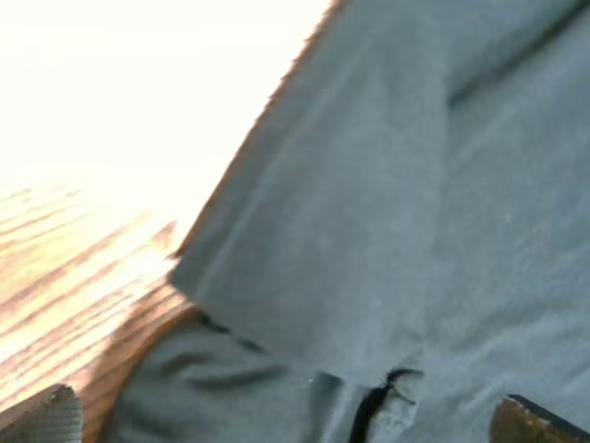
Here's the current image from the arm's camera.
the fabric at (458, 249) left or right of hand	Right.
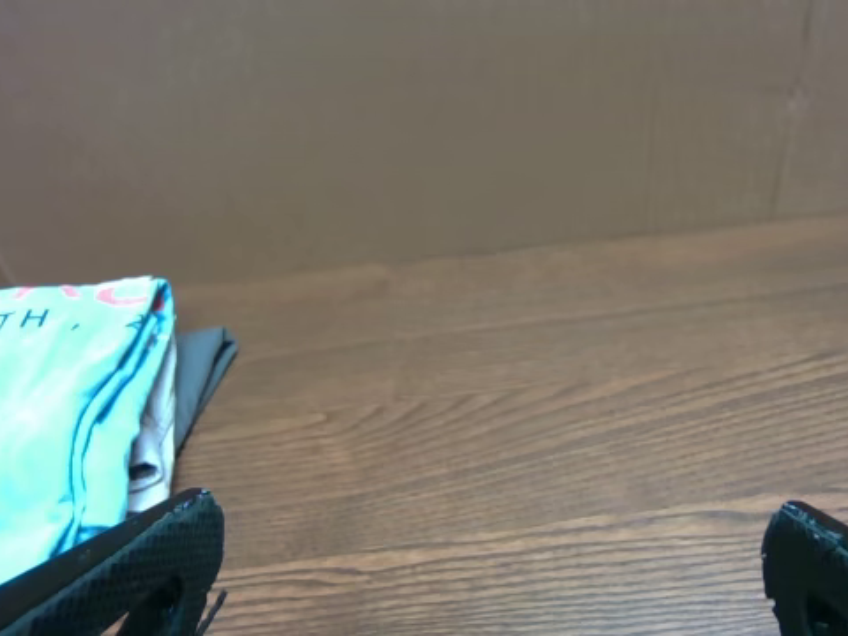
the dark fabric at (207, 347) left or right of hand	Left.
